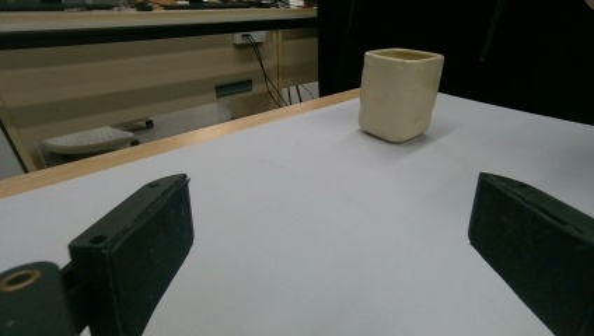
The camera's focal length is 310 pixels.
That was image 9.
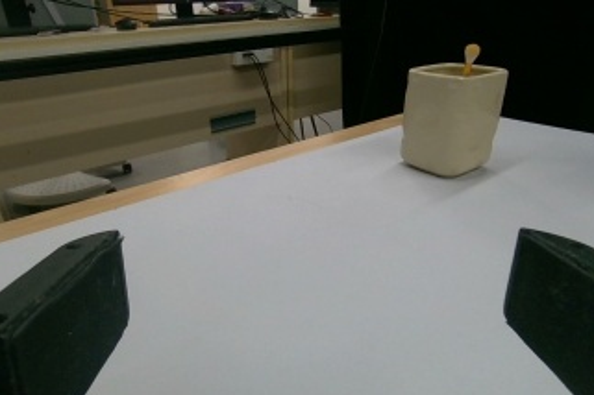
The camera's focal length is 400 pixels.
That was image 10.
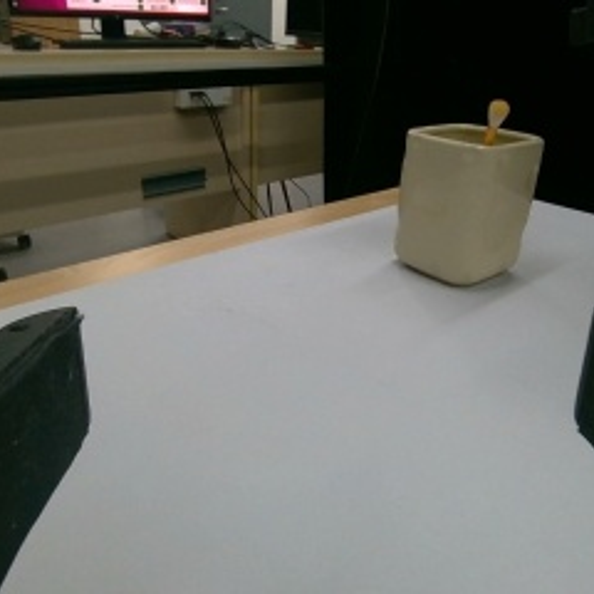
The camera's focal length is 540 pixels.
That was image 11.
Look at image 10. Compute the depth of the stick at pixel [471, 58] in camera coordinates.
about 37.2 centimeters

